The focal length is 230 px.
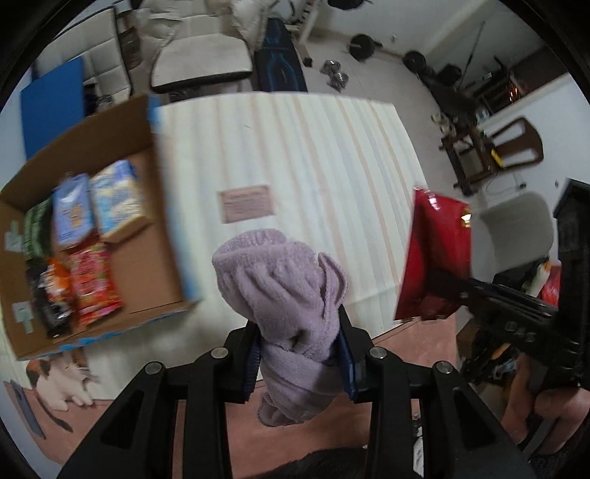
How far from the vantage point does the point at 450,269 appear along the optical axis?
0.129 m

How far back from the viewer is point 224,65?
62.5 cm

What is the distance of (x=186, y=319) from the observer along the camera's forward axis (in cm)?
25.2

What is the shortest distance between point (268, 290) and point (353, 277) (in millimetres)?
259

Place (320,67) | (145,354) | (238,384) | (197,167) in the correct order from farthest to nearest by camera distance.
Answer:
1. (320,67)
2. (197,167)
3. (145,354)
4. (238,384)

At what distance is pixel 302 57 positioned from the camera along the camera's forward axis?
3.970 ft

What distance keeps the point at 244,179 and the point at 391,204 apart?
9.67 inches

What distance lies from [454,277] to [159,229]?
1.016 feet

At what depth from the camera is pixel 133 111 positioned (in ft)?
0.544

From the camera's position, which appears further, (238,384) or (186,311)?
(186,311)

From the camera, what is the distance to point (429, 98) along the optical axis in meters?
1.666

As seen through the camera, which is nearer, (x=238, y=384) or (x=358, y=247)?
(x=238, y=384)

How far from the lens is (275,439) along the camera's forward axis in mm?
259

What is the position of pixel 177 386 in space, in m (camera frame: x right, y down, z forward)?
(-0.041, 0.047, 0.061)

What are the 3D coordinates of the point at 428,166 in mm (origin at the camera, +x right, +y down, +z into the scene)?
(1010, -647, 1436)

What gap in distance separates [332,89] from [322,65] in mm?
287

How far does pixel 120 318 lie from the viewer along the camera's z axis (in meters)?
0.217

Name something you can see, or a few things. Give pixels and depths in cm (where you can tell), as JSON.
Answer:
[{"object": "striped table", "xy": [313, 166], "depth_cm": 33.0}, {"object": "open cardboard box", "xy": [148, 258], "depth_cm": 23.9}, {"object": "cat", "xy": [63, 380]}, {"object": "small brown label plaque", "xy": [247, 203], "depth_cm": 29.4}, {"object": "bundled lilac fleece cloth", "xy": [284, 291], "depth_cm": 8.6}]
